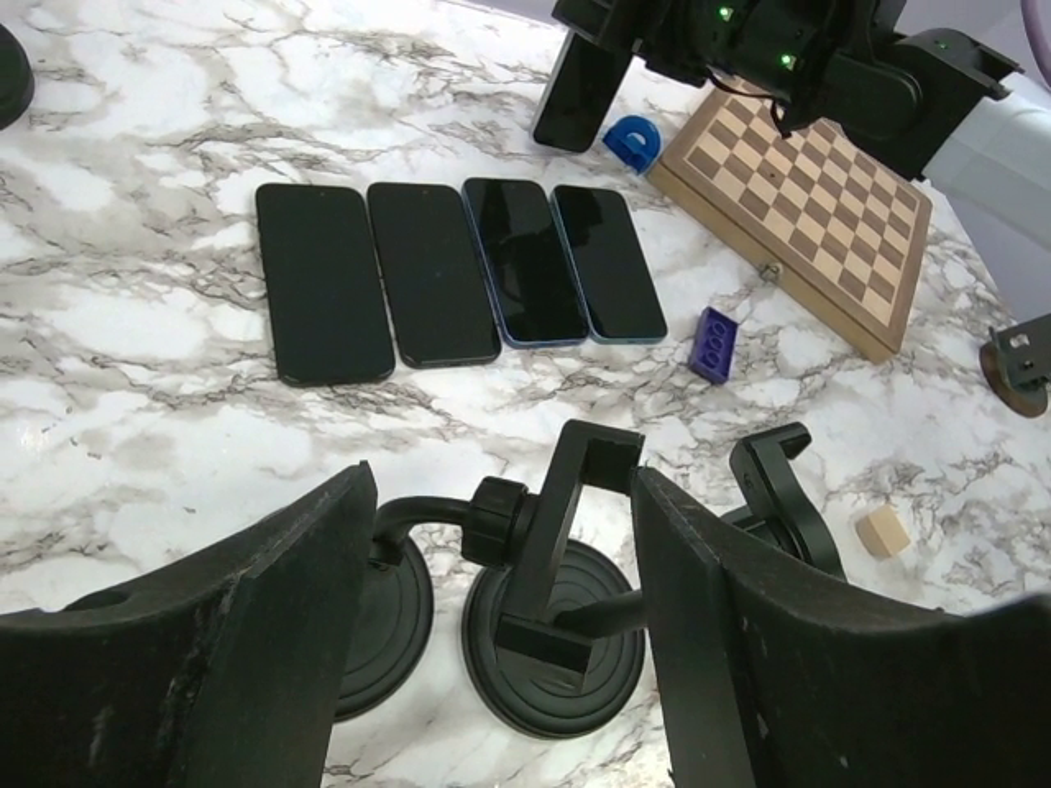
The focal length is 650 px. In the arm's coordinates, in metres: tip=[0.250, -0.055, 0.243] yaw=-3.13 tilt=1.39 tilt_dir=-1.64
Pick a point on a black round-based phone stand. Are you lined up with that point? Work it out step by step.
Black round-based phone stand: pixel (542, 710)
Spot straight below the gripper: (459, 525)
Error right in the picture ~ 0.105 m
Error up in the picture ~ -0.034 m
Picture right, in the arm's axes = (cos(yaw), sin(yaw)) = (cos(-3.13), sin(-3.13)) = (-1.000, -0.012)
Picture up, in the arm's axes = (-sin(yaw), cos(yaw)) = (0.012, -1.000)
Move = error right * picture right + error up * picture up = 0.105 * (-1.000, -0.012) + (-0.034) * (0.012, -1.000) = (-0.105, 0.033) m
Target = tip + move = (0.250, -0.055) + (-0.105, 0.033) = (0.145, -0.022) m
Length of the move = sqrt((-0.105)**2 + 0.033**2) = 0.110 m
Lined up (within 0.02 m)? 0.110 >= 0.02, so no
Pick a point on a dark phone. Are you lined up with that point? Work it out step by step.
Dark phone: pixel (424, 245)
Spot straight below the gripper: (459, 525)
Error right in the picture ~ 0.016 m, ignoring height (the point only appears left of the landing spot because of the viewpoint)
Error up in the picture ~ 0.260 m
Picture right, in the arm's axes = (cos(yaw), sin(yaw)) = (cos(-3.13), sin(-3.13)) = (-1.000, -0.012)
Picture up, in the arm's axes = (-sin(yaw), cos(yaw)) = (0.012, -1.000)
Move = error right * picture right + error up * picture up = 0.016 * (-1.000, -0.012) + 0.260 * (0.012, -1.000) = (-0.013, -0.260) m
Target = tip + move = (0.250, -0.055) + (-0.013, -0.260) = (0.237, -0.315) m
Length of the move = sqrt((-0.013)**2 + (-0.260)**2) = 0.260 m
Lined up (within 0.02 m)? 0.260 >= 0.02, so no
